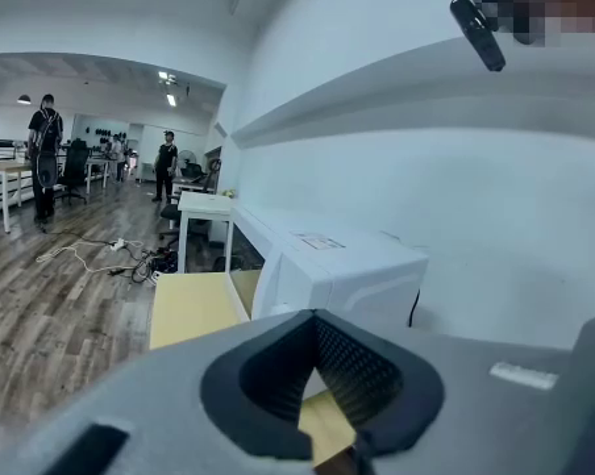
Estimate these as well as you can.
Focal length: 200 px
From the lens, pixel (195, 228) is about 252.1 centimetres away.
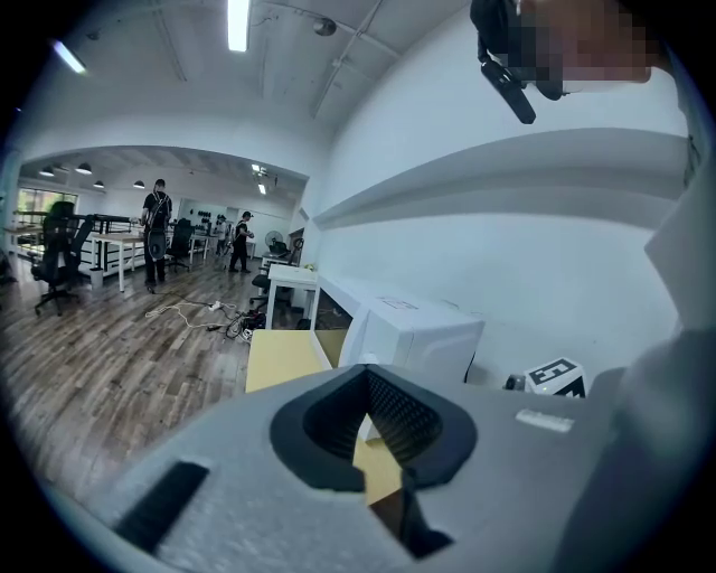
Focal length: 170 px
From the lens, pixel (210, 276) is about 281.6 centimetres away.
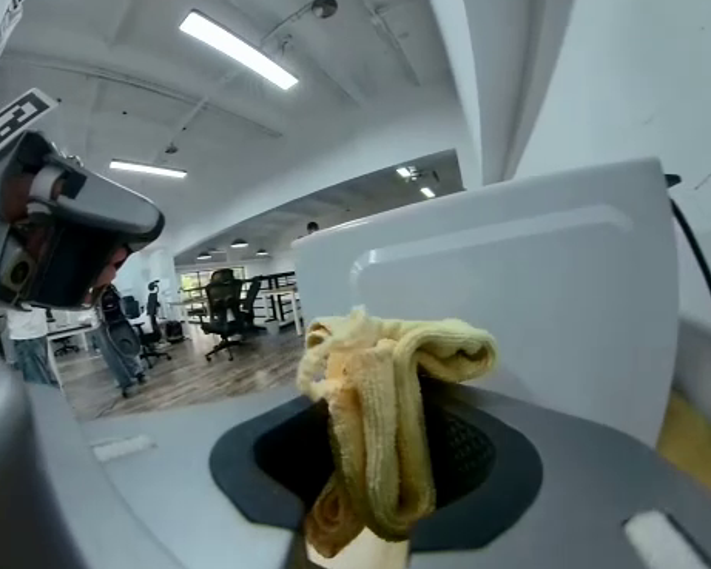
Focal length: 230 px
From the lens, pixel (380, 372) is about 7.7 centimetres away.
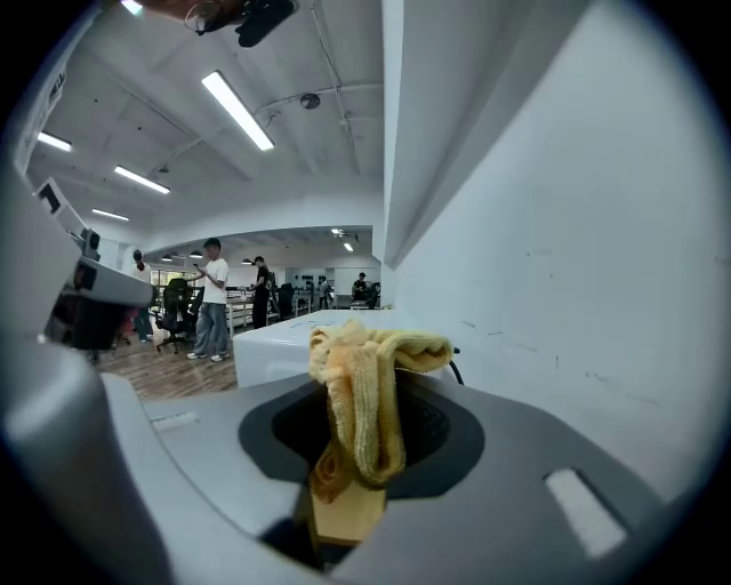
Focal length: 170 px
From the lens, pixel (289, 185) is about 279.4 centimetres away.
